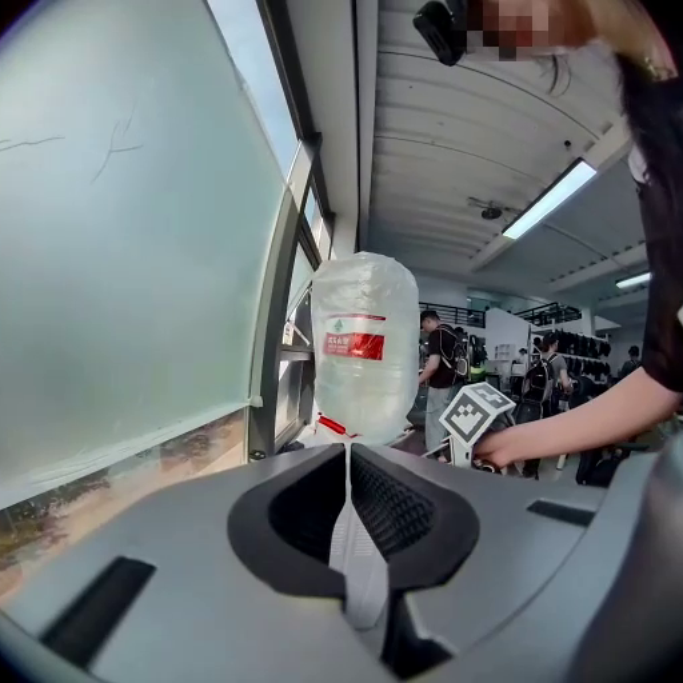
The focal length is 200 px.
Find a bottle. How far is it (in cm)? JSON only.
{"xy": [363, 340], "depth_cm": 44.8}
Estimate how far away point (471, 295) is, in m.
3.96
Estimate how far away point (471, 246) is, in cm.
260.2
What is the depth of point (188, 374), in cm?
54.5
